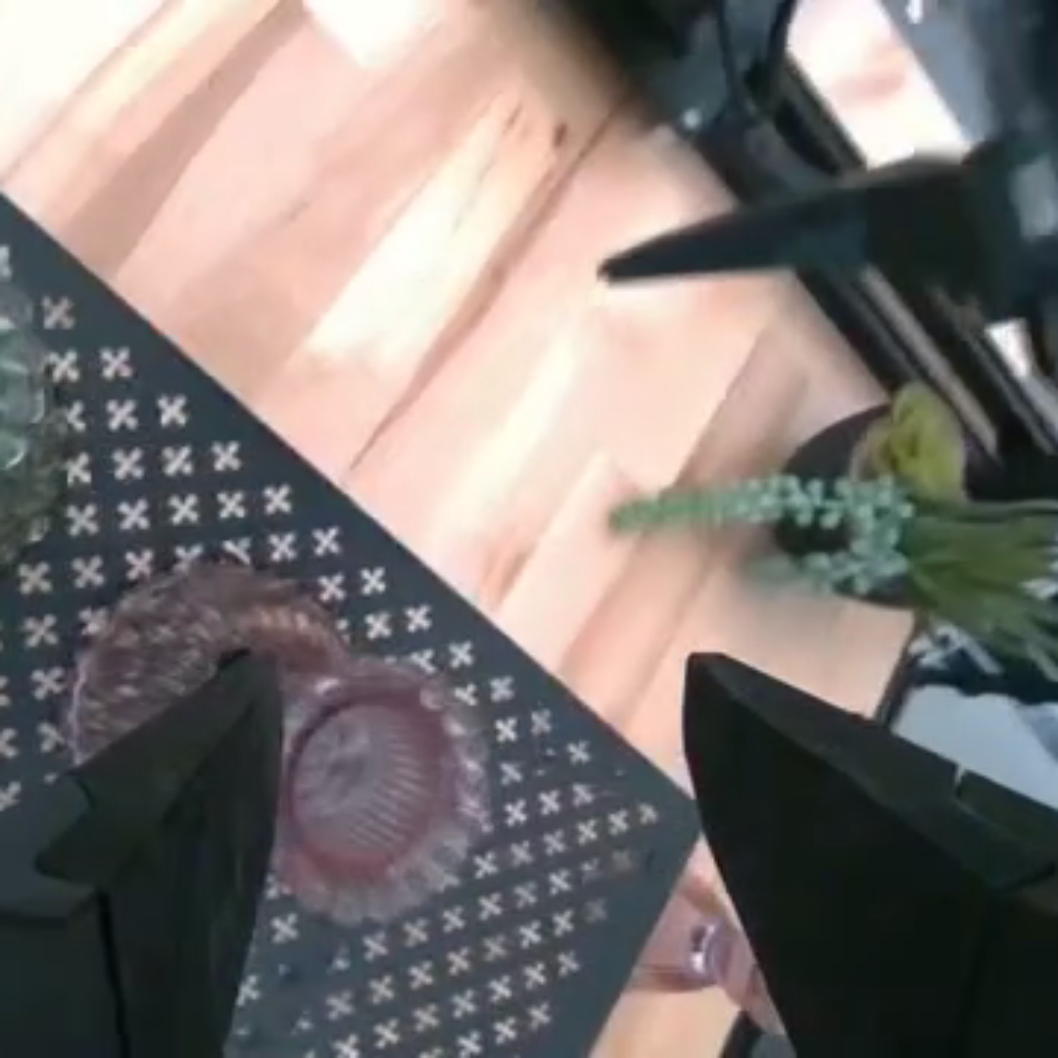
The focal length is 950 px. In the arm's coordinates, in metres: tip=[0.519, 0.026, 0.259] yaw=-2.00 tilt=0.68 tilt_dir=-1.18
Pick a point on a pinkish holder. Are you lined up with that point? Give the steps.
Pinkish holder: pixel (342, 762)
Going straight down, the gripper lands at: (344, 693)
Error right in the picture ~ 0.001 m
Error up in the picture ~ -0.010 m
Picture right, in the arm's axes = (cos(yaw), sin(yaw)) = (cos(-2.00), sin(-2.00)) = (-0.416, -0.909)
Picture up, in the arm's axes = (-sin(yaw), cos(yaw)) = (0.909, -0.416)
Move = error right * picture right + error up * picture up = 0.001 * (-0.416, -0.909) + (-0.010) * (0.909, -0.416) = (-0.010, 0.003) m
Goal = tip + move = (0.519, 0.026) + (-0.010, 0.003) = (0.509, 0.029) m
Distance to move = sqrt((-0.010)**2 + 0.003**2) = 0.010 m
Lined up (within 0.02 m)? 0.010 < 0.02, so yes
